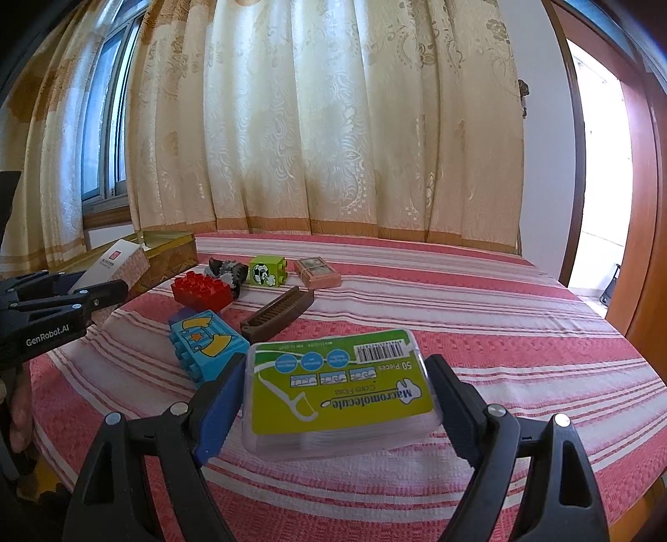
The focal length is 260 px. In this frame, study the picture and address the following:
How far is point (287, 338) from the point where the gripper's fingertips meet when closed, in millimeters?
94

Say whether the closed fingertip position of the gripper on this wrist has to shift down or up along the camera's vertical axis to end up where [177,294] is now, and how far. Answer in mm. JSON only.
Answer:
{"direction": "up", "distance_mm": 30}

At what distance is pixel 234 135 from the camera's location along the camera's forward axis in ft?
1.621

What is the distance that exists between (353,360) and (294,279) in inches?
9.63

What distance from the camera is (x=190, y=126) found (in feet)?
1.510

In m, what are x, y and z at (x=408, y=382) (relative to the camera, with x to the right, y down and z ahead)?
(0.028, 0.038, 0.094)

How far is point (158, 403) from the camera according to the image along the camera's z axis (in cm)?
12.9

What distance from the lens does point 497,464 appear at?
45 millimetres

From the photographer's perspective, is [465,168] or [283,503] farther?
[465,168]

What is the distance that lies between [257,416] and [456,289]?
0.308 m

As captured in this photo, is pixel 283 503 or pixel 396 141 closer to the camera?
pixel 283 503

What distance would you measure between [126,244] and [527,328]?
0.417m

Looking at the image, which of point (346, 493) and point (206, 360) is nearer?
point (346, 493)

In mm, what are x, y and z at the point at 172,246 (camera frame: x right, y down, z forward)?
(-244, -60, 321)

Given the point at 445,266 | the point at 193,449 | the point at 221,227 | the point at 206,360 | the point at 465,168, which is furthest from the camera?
the point at 221,227

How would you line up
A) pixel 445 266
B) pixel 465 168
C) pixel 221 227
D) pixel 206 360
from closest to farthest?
pixel 206 360 < pixel 445 266 < pixel 465 168 < pixel 221 227

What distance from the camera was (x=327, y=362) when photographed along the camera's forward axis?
0.335ft

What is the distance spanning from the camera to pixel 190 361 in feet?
0.467

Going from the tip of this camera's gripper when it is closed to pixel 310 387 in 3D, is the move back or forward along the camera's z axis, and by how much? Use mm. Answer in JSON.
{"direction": "back", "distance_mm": 36}

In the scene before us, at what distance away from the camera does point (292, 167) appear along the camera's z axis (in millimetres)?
501

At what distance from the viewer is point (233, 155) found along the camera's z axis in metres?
0.507

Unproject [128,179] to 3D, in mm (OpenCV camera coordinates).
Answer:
(-631, -328, 529)

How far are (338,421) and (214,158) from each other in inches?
23.90

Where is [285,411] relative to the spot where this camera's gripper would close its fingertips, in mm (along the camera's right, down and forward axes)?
(-20, 9, -44)

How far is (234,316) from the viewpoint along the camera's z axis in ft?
0.793

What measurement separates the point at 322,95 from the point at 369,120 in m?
0.117

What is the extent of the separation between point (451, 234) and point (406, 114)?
0.938 feet
